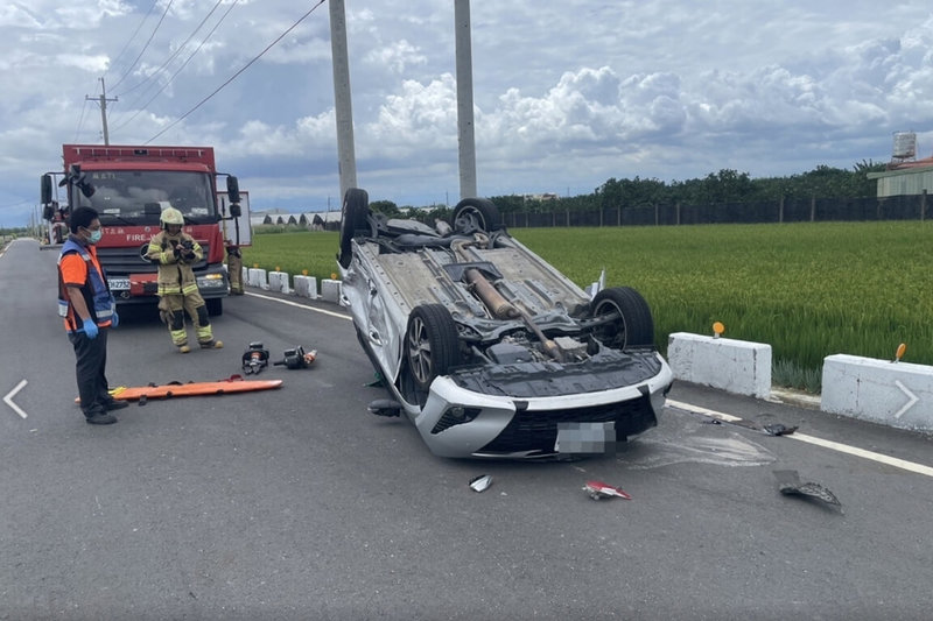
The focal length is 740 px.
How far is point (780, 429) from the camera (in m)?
5.473
